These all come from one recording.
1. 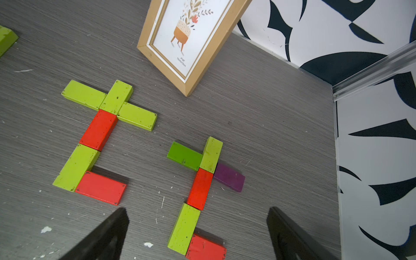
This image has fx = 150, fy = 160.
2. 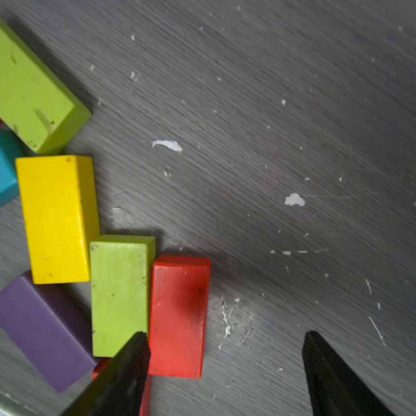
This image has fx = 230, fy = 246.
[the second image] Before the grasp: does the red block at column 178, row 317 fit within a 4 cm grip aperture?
Yes
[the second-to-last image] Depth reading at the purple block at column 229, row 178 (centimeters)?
26.5 cm
